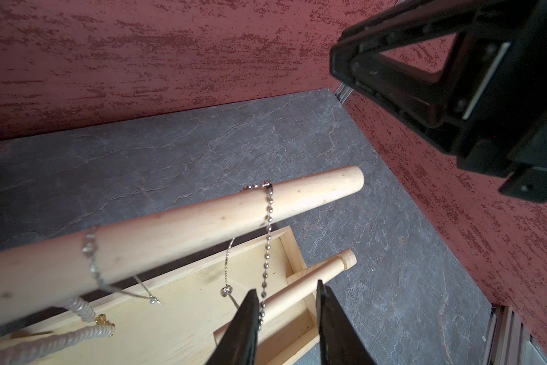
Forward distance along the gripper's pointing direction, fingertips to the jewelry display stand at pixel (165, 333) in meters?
0.077 m
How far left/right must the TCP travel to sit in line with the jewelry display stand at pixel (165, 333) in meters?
Left 0.146 m
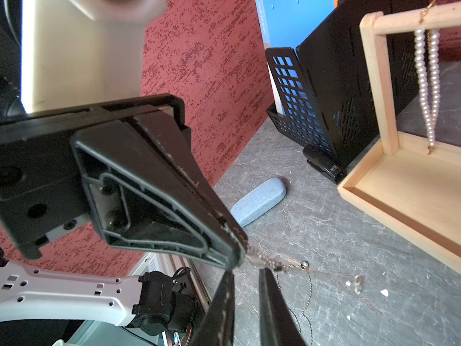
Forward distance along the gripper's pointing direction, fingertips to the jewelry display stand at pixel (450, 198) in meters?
0.189 m
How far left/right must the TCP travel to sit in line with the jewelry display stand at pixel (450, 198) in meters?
Right 0.313 m
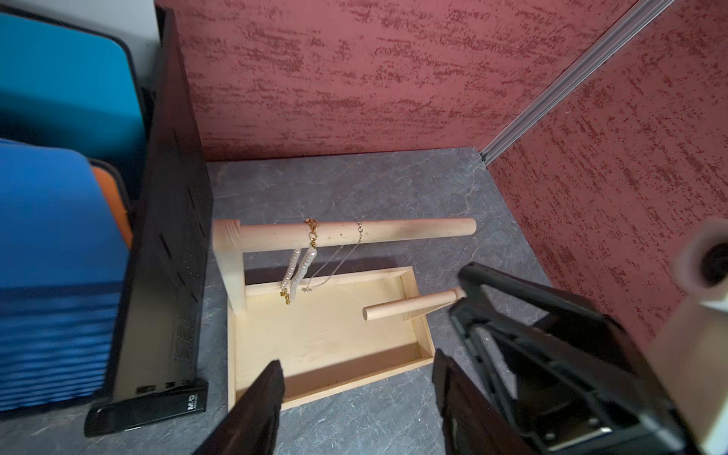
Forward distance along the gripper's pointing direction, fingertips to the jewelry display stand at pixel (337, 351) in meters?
0.208 m
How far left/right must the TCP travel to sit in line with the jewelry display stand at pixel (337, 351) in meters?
Left 0.036 m
